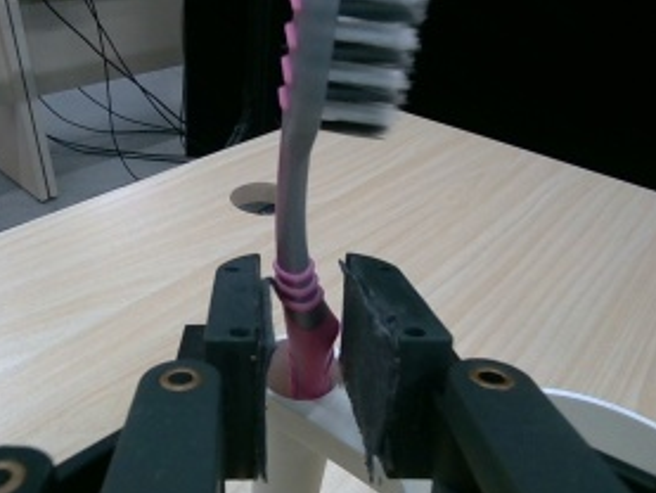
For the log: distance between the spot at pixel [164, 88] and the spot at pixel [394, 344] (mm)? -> Approximately 1815mm
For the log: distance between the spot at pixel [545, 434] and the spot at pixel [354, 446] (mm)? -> Approximately 35mm
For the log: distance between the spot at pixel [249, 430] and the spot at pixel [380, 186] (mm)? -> Approximately 354mm
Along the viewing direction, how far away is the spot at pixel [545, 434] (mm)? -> Approximately 62mm
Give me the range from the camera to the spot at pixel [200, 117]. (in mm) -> Approximately 1385mm
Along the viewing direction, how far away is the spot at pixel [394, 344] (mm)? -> Approximately 75mm
